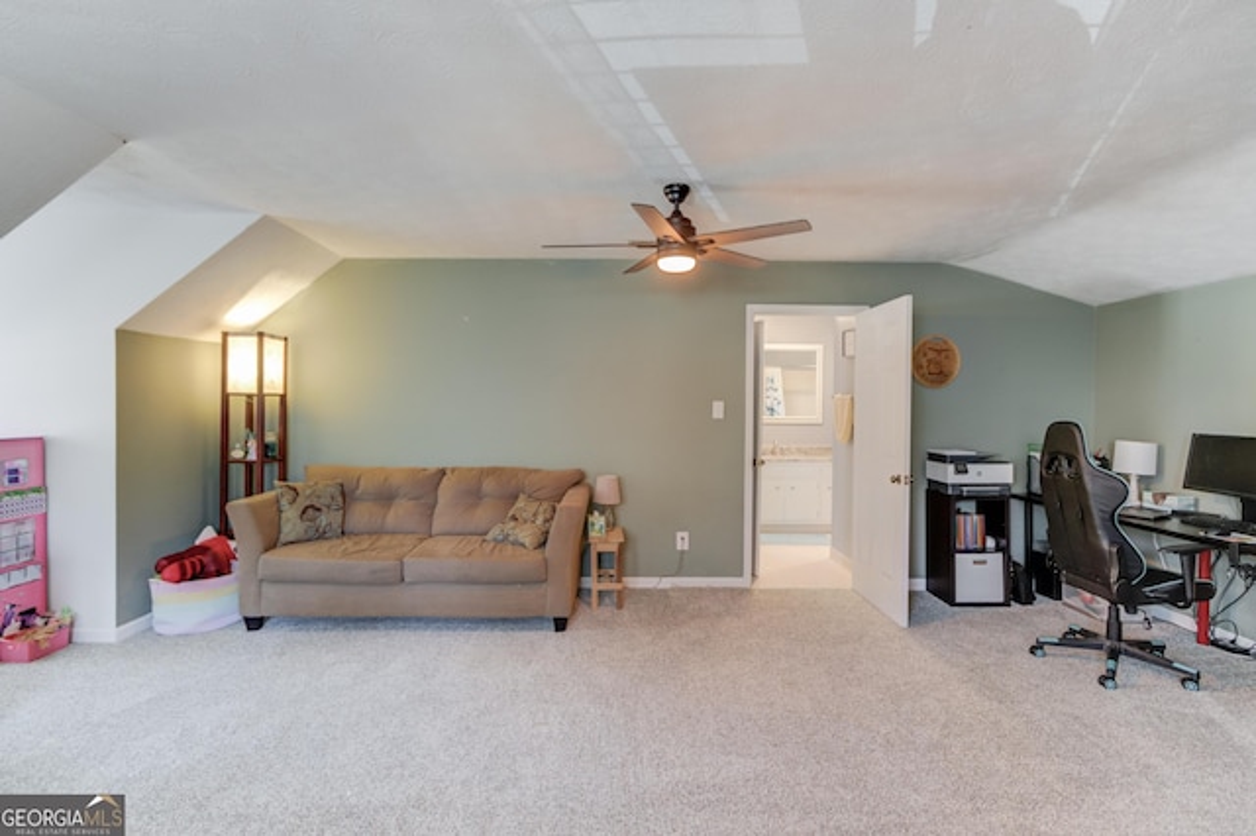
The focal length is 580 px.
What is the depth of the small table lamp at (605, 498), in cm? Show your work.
Edge pixels: (607, 473), (607, 529)
Actual size ≈ 39.1 cm
Size in the image = 529 − 473 = 56 px
Depth = focal length × actual size / size in the image = 580 × 39.1 / 56 = 405.0 cm
